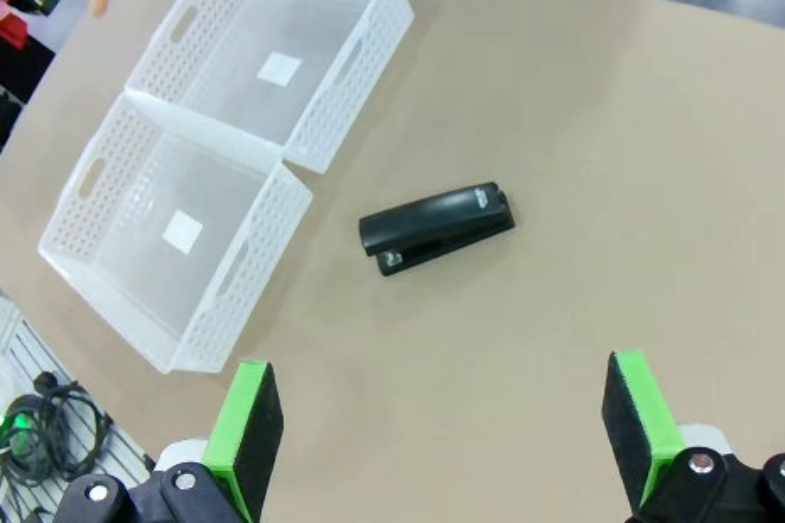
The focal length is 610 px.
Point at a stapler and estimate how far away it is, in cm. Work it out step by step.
Position in the image: (436, 226)
Opposite edges: (364, 251), (507, 199)
Apparent span = √((507 − 364)² + (251 − 199)²) = 152 px
Actual span ≈ 11.6 cm
Distance = focal length × actual span ÷ apparent span = 610 × 11.6 ÷ 152 = 46.6 cm
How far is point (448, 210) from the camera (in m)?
0.46
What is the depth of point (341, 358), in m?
0.50
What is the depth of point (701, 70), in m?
0.48
